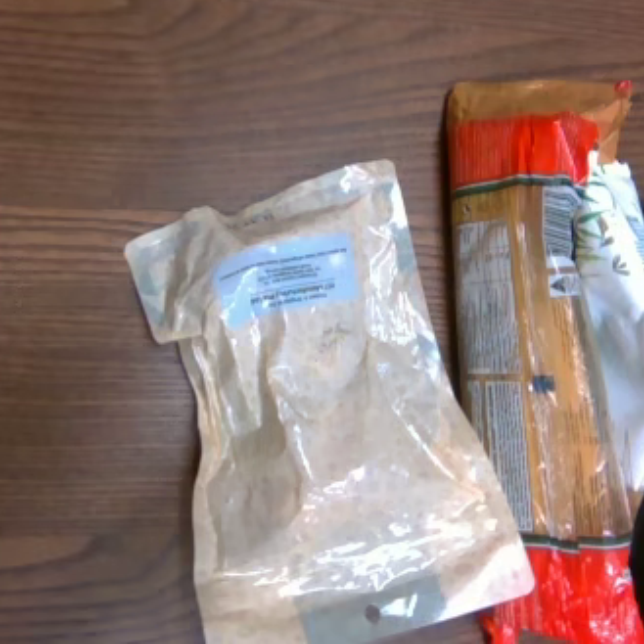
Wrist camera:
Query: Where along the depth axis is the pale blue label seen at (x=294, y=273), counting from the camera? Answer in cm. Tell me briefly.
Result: 31.2cm, roughly.
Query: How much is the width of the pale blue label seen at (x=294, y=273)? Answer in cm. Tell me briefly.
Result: 3.2cm, roughly.
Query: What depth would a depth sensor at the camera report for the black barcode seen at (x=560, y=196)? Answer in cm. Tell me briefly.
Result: Around 31.3cm.
